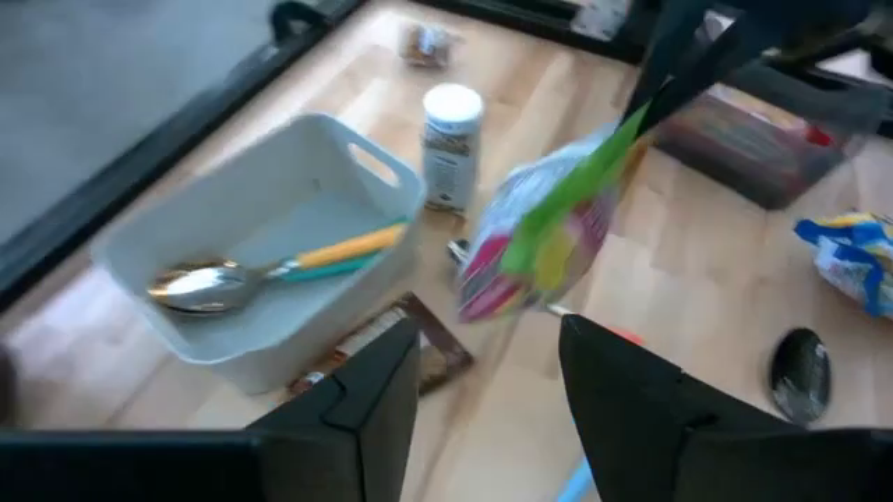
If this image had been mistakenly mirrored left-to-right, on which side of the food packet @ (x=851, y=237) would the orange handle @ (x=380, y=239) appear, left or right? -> Right.
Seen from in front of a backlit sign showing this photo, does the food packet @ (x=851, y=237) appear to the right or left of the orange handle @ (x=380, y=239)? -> Right.
